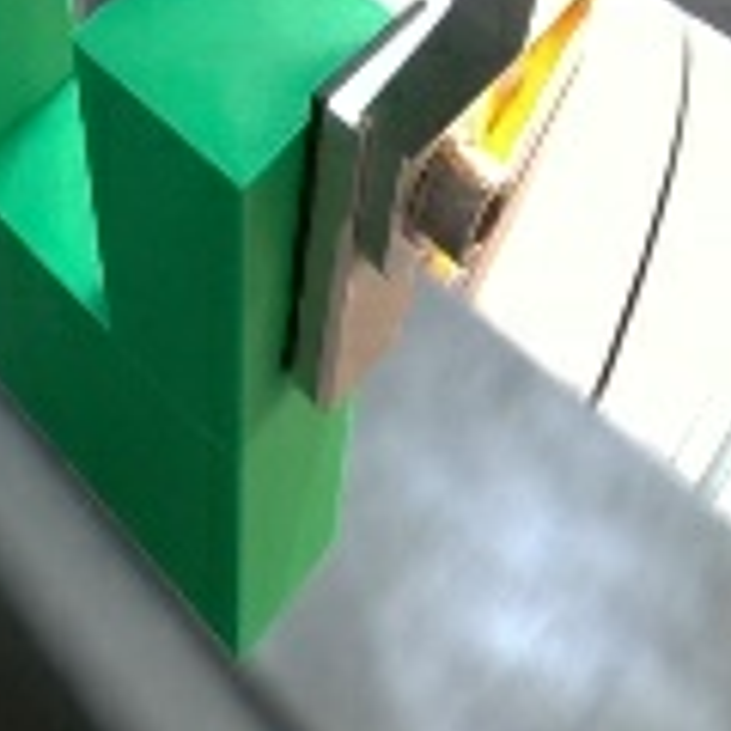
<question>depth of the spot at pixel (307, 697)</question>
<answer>about 374 mm</answer>
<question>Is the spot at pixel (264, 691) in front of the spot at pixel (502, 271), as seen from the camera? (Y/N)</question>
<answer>Y</answer>
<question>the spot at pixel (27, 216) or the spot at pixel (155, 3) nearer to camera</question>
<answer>the spot at pixel (155, 3)</answer>
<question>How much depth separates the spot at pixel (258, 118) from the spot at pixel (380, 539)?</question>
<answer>about 304 mm</answer>
